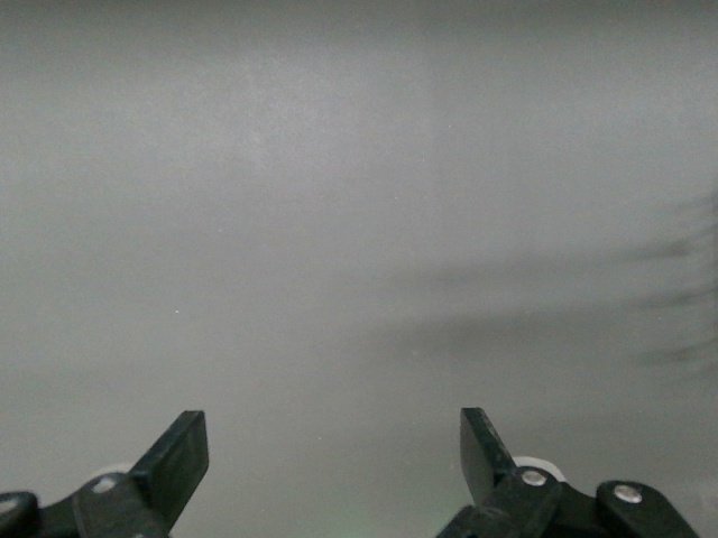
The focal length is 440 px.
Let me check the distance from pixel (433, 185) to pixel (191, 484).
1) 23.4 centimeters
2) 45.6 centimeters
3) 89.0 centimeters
2)
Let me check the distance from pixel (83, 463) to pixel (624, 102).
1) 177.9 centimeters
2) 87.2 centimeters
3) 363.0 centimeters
2)
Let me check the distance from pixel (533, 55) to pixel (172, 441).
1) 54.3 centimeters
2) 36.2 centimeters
1)
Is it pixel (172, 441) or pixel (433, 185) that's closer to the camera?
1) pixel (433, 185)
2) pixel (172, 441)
2)
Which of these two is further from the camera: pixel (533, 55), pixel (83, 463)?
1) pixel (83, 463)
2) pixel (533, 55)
1)
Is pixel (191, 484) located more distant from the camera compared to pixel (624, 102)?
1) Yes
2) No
2)
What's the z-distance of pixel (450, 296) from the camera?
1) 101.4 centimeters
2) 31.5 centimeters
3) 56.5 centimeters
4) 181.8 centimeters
3)
